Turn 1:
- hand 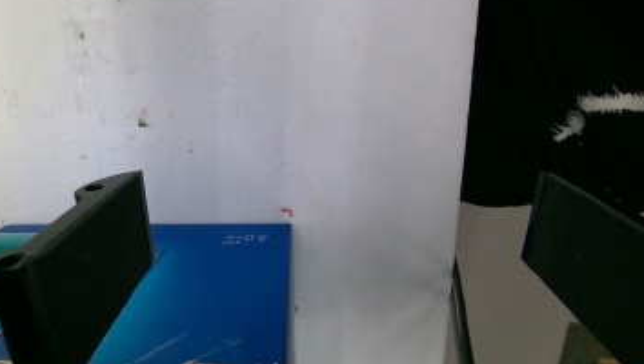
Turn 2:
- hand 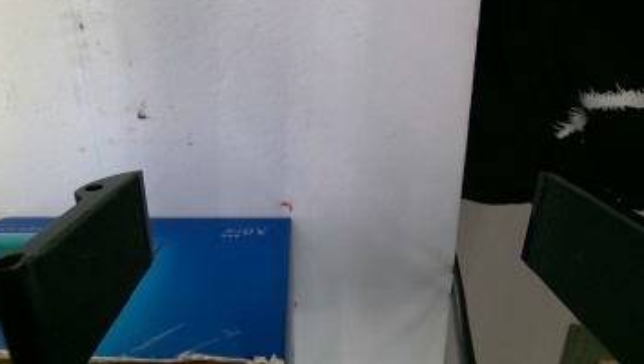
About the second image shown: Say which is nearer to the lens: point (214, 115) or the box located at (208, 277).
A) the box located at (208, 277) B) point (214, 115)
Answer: A
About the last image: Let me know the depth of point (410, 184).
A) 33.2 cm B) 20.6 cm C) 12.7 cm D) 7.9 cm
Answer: A
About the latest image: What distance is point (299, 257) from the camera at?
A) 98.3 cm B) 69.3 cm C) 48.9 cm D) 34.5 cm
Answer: D
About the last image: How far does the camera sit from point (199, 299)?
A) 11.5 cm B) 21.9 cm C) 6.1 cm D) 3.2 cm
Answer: B
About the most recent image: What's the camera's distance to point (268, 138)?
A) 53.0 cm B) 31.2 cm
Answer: B
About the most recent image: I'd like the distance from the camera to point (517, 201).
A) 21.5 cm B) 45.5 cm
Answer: B
